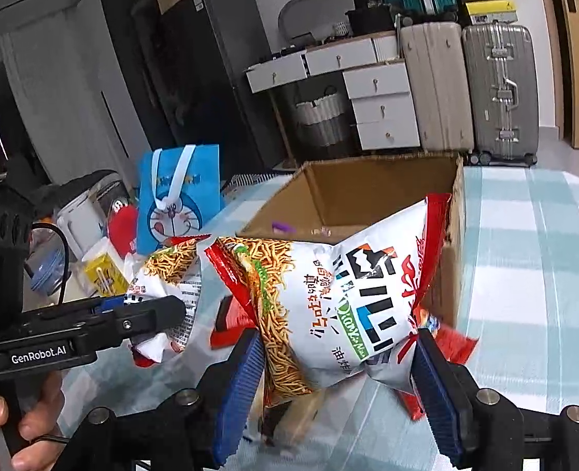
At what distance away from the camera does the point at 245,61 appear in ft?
7.052

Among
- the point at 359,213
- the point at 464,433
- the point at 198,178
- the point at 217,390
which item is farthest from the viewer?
the point at 198,178

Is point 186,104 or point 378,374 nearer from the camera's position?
point 378,374

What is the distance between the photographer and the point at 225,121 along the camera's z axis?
7.826 feet

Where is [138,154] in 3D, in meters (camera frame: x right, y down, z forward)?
(-1.729, -0.920, 3.247)

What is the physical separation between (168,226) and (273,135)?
1864mm

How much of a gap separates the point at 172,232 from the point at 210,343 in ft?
1.522

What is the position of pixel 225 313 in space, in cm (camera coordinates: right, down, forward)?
(-7.8, 9.1, 37.0)

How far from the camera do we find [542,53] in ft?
4.429

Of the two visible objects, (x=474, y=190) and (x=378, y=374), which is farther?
(x=474, y=190)

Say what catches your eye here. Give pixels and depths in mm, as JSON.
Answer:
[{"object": "cardboard box", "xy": [373, 189], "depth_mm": 418}, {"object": "blue cartoon gift bag", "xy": [179, 199], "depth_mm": 743}]

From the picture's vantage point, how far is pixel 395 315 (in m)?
0.108

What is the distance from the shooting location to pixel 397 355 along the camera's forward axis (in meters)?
0.106

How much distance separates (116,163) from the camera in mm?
3277

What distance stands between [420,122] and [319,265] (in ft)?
6.257

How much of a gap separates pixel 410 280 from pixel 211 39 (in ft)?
7.995

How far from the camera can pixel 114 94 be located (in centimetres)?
287.5

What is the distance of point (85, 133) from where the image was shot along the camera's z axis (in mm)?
2923
